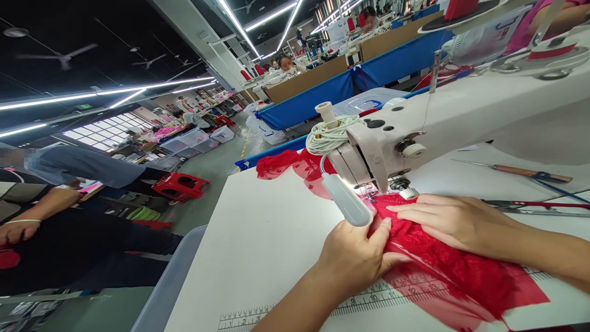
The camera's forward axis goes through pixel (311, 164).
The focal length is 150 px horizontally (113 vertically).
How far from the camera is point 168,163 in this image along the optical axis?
391.8cm

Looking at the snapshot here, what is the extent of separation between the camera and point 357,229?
0.727ft

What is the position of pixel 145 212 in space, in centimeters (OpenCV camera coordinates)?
(-241.0, 91.7, 212.8)

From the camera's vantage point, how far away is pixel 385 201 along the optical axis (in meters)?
0.284

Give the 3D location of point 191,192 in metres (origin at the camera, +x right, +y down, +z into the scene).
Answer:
(-1.647, 0.497, 2.009)

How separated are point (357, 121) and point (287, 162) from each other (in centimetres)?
39.5

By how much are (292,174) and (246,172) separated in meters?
0.230

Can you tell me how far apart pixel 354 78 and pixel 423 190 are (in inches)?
65.08

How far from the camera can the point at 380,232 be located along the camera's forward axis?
0.745 ft

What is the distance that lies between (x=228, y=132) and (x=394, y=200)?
13.754ft

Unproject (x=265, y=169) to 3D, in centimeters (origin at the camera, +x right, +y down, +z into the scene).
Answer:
(-16.7, 2.3, 53.1)

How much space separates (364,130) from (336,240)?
20.9 centimetres

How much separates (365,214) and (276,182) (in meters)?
0.358

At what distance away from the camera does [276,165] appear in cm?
52.4

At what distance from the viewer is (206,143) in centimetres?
353.3

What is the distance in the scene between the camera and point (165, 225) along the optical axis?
1.957 m

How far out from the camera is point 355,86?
152.4 centimetres

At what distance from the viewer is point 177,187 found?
1.930 metres
